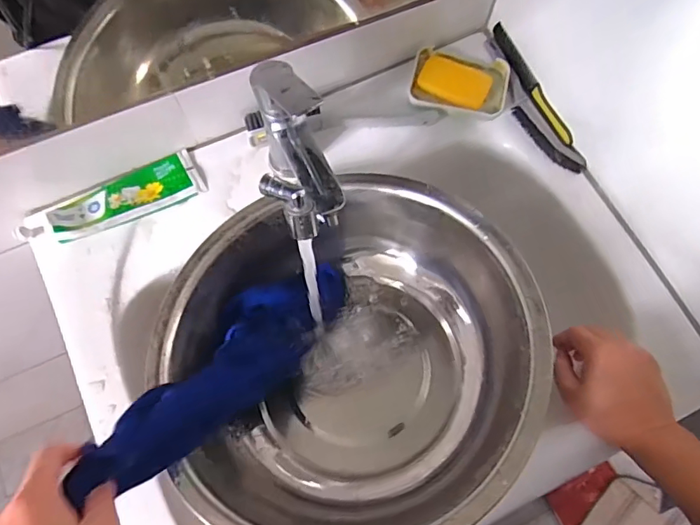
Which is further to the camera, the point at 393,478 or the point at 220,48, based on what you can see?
the point at 220,48

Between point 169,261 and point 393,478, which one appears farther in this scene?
point 169,261

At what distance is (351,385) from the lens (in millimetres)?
586

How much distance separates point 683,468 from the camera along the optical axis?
421 millimetres

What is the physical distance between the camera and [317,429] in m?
0.586

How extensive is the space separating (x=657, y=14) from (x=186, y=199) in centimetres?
50.0

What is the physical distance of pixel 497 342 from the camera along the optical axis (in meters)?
0.518

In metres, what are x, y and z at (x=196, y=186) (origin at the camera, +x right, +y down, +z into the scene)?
(-0.178, -0.088, 0.585)

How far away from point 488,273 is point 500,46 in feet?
0.999

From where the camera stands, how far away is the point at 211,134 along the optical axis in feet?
1.943

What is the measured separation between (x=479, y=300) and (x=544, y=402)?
0.137 m

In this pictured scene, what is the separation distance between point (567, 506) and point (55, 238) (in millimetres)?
1232

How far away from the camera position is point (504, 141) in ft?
1.961

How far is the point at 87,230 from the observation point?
542mm

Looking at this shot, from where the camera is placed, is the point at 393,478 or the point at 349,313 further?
the point at 349,313

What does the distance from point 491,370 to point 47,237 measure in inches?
19.08

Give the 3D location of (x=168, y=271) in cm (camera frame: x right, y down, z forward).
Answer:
(-20.6, 1.0, 57.0)

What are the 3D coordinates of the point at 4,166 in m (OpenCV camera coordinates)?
(-0.376, -0.104, 0.548)

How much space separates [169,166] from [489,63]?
41.0cm

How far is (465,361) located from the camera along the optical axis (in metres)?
0.558

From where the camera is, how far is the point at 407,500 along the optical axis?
47.4 centimetres
